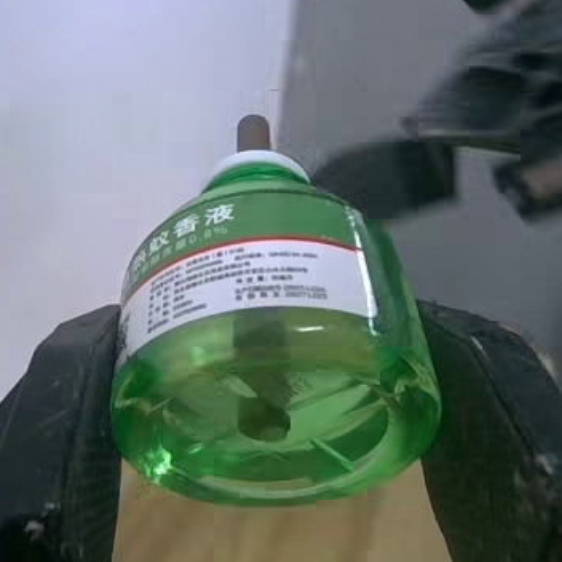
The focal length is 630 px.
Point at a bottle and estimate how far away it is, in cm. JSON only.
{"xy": [272, 350], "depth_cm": 6.9}
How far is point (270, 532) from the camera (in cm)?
34.7
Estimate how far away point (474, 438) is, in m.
0.071
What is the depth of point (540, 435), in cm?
6.2
